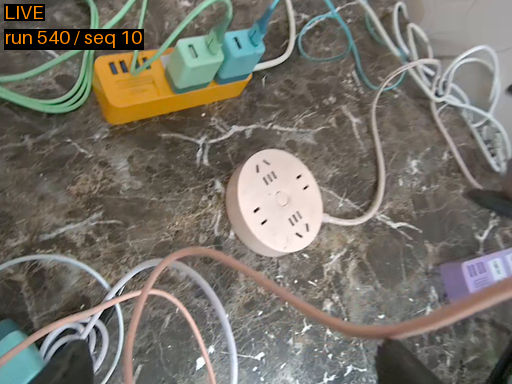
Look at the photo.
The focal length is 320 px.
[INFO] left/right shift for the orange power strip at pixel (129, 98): 90 mm left
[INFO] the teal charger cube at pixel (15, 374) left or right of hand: left
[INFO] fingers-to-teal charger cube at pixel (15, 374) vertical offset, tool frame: 93 mm down
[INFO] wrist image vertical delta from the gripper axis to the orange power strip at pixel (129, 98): 19 mm up
